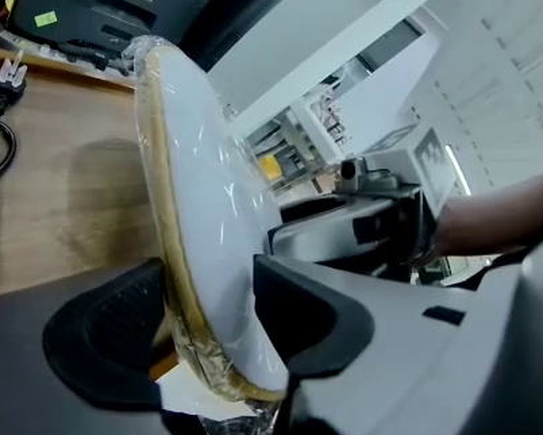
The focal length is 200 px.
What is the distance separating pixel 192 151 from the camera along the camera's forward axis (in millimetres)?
100

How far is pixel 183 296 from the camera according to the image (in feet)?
0.29

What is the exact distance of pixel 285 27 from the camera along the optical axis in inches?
18.92

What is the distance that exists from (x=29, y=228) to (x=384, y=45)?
696.8 centimetres

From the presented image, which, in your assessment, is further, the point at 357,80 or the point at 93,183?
the point at 357,80

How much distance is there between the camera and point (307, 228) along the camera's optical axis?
135 millimetres

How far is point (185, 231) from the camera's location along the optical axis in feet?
0.30

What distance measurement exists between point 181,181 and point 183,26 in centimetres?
77.1

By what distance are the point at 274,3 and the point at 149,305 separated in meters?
1.09

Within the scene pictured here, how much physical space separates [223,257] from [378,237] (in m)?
0.11

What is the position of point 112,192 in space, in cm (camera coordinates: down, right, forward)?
(-1.6, -13.9, 14.5)

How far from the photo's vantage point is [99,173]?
0.14m

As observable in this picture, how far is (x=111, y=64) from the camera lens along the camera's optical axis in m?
0.40

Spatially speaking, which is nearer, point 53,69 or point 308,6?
point 53,69

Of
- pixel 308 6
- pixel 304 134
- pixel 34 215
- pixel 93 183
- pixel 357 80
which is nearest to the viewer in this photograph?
pixel 34 215

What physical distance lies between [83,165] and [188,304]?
14.9cm

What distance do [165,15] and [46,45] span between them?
392 mm

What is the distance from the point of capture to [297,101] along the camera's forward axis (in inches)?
29.55

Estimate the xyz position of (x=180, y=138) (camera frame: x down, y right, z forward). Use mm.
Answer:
(-42, -48, 95)

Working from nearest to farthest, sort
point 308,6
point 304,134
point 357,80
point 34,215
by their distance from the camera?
point 34,215 → point 308,6 → point 304,134 → point 357,80

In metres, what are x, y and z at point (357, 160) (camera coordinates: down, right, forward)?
(-0.052, 0.086, 0.198)

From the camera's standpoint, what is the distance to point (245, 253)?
0.377 feet

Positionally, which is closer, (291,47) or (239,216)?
(239,216)
